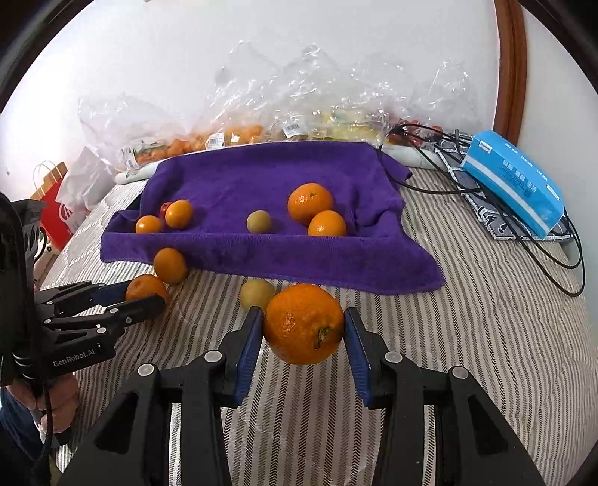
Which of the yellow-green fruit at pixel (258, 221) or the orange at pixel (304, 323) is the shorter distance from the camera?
The orange, it seems.
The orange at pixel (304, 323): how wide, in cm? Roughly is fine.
About 4 cm, judging by the image.
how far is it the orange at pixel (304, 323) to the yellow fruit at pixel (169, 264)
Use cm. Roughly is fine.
It's about 15 cm.
